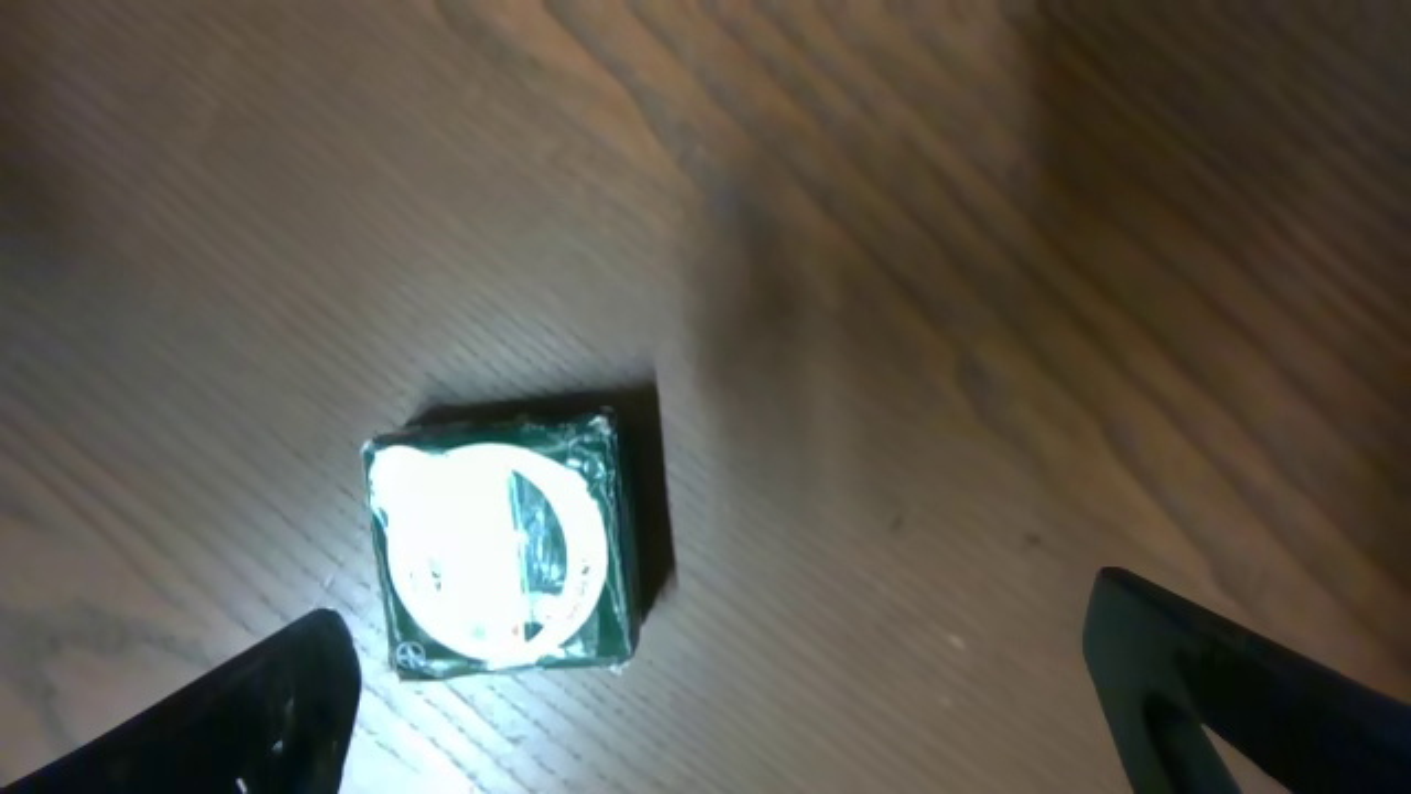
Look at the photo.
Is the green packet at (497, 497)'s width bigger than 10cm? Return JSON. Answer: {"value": false}
